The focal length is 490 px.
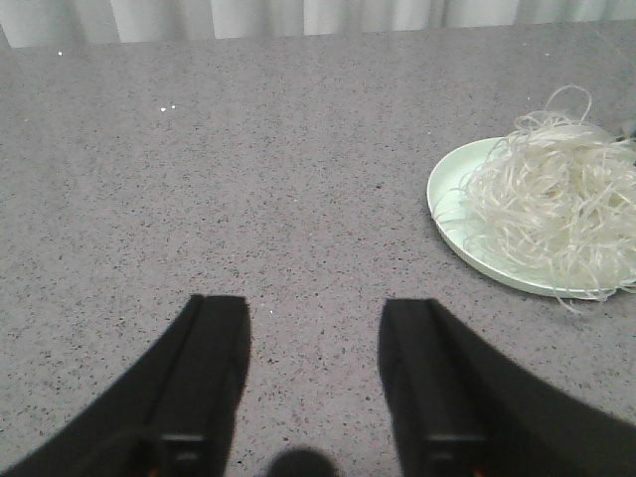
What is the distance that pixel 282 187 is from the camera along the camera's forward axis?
1.496ft

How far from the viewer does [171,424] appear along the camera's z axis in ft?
0.25

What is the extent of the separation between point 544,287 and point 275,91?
1.244 ft

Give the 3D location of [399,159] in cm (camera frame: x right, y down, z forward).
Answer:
(8.1, -5.7, 48.4)

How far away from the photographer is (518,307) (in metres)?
0.35

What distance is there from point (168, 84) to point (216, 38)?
139 mm

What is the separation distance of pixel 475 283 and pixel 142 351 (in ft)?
0.80

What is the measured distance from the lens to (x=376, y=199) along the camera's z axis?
1.449ft

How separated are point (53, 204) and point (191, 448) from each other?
1.426ft

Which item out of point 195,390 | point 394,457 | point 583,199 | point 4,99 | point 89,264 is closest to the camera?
point 195,390

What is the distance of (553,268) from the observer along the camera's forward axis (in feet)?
1.15

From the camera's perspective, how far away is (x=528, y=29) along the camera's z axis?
2.300ft

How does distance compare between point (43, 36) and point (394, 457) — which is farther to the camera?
point (43, 36)

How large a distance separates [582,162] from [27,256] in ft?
1.45

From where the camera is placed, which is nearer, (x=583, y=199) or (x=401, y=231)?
(x=583, y=199)

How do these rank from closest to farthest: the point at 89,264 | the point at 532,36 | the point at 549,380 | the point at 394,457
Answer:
the point at 394,457 < the point at 549,380 < the point at 89,264 < the point at 532,36

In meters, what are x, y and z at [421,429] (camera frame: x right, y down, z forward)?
(0.017, 0.034, 0.079)

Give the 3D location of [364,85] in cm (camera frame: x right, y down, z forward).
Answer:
(5.5, -15.8, 59.3)

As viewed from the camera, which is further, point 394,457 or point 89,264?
point 89,264

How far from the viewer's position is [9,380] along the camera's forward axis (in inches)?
12.61

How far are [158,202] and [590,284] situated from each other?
35.6 cm

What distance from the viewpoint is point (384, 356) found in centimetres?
10.9

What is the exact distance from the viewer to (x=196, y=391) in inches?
3.26
